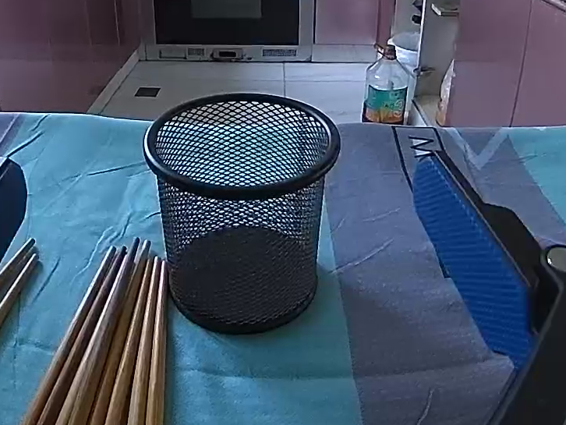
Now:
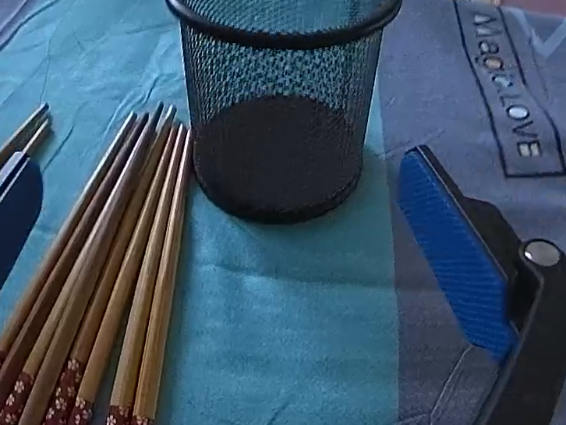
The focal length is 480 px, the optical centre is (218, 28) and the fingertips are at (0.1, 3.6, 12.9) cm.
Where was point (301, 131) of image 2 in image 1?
[262, 256]
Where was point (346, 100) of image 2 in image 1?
[298, 230]
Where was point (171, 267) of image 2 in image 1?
[160, 374]
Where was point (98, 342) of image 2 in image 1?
out of view
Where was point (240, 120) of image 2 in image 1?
[208, 250]
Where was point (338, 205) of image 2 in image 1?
[299, 314]
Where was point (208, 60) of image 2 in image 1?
[180, 206]
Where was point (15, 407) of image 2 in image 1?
out of view
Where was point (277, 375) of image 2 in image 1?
out of view
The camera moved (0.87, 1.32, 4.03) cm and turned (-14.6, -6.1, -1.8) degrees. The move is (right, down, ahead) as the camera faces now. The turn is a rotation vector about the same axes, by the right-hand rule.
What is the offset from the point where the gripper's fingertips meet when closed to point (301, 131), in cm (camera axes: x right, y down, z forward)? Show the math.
Same point in image 1: (262, 256)
Lens distortion: too large to triangulate
Estimated depth ~ 16.9 cm
Right of the camera = (x - centre x) * depth / focal length = (301 - 218) * 16.9 / 480 = 2.9 cm
Down from the camera = (y - centre y) * depth / focal length = (131 - 28) * 16.9 / 480 = 3.6 cm
From the fingertips = (right, down, depth) - fingertips = (2.9, 3.6, 16.9) - (0.1, 3.6, 12.9) = (2.8, 0.0, 4.0) cm
If I closed now, would that point be between the fingertips? no
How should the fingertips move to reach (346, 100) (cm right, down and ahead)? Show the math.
Same point in image 1: (298, 230)
Lens distortion: too large to triangulate
Estimated depth ~ 16.9 cm
Right of the camera ~ 4.7 cm
Down from the camera ~ 2.7 cm
From the fingertips = (right, down, depth) - fingertips = (4.7, 2.7, 16.9) - (0.1, 3.6, 12.9) = (4.6, -0.9, 4.0) cm
If I closed now, would that point be between the fingertips? no
